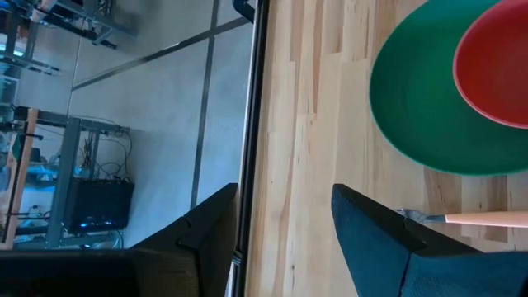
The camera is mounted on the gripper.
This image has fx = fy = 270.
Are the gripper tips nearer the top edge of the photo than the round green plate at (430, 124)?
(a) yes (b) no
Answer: b
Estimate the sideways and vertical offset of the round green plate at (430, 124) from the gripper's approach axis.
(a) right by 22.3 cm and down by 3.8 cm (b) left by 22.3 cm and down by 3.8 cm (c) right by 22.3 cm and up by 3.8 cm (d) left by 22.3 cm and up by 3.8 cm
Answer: a
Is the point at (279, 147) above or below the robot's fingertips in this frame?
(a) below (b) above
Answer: b
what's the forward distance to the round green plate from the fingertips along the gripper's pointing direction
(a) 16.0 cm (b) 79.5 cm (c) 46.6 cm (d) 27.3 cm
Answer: d
